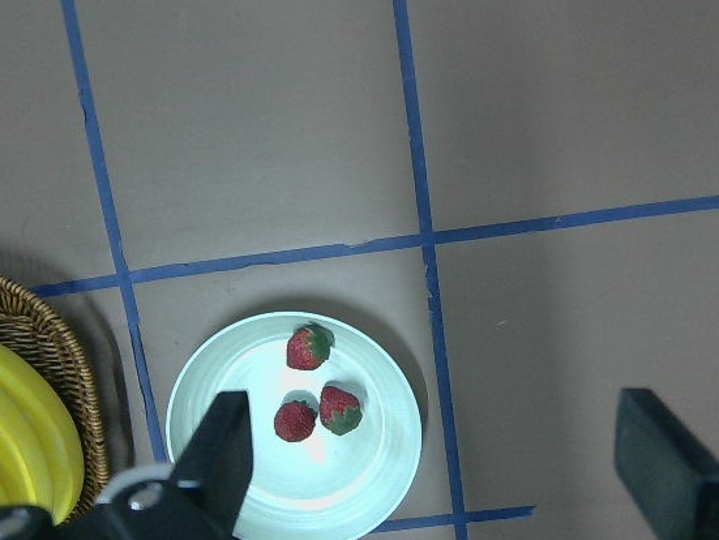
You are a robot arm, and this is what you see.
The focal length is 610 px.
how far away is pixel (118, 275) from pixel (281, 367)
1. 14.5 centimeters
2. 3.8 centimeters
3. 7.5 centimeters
1. 14.5 centimeters
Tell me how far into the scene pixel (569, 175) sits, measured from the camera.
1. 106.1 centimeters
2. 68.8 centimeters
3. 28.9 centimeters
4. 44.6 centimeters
4. 44.6 centimeters
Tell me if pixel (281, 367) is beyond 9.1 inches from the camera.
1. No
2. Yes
2. Yes
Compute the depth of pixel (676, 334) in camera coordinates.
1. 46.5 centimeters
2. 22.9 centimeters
1. 46.5 centimeters
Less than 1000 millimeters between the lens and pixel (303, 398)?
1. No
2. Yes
2. Yes
